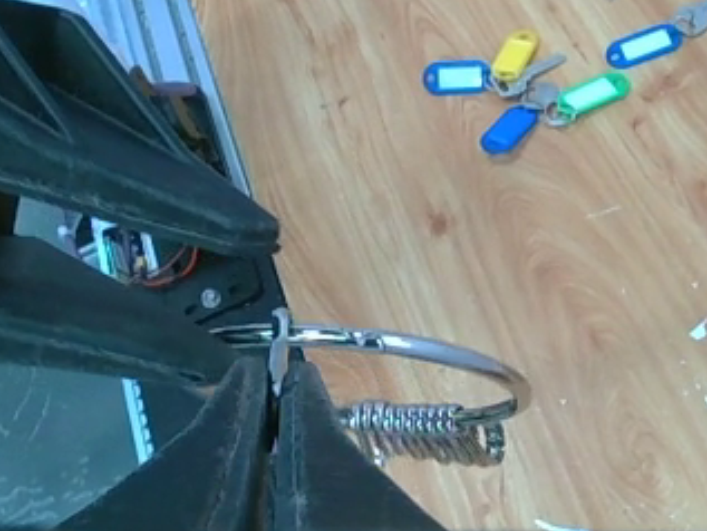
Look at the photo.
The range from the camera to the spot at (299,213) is 0.62 m.
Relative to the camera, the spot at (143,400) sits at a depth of 0.60 m.
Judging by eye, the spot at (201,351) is 0.16 m from the camera.
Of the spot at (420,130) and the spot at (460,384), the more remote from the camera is the spot at (420,130).
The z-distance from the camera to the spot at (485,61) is 0.62 m.
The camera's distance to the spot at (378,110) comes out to 0.64 m.
